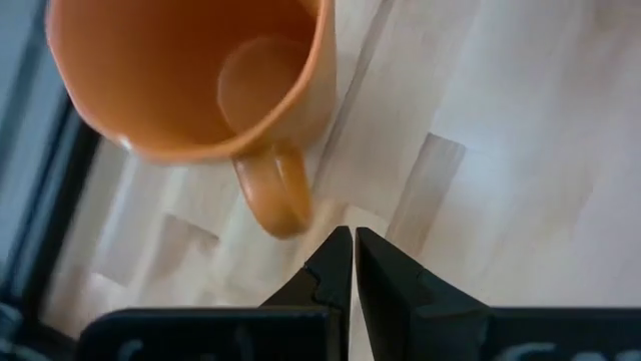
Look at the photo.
the orange mug at <190, 81> z distance from camera ... 16.6 centimeters
the surface at <563, 231> camera distance ... 17.7 centimeters
distance from the orange mug at <190, 81> to the surface at <625, 188> ... 23.7 centimeters
depth reading for the surface at <471, 75> ... 19.1 centimeters
camera range to the surface at <625, 188> ... 17.3 centimeters
the surface at <604, 105> distance from lens ... 17.8 centimeters
